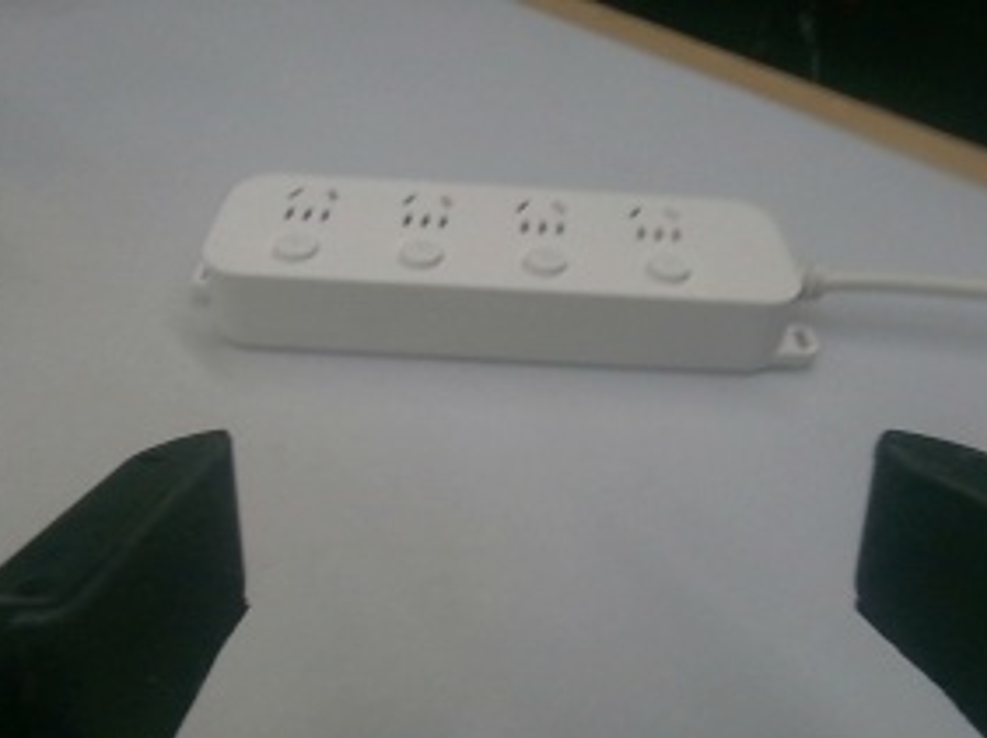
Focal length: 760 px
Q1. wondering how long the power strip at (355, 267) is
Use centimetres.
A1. 19.7 cm

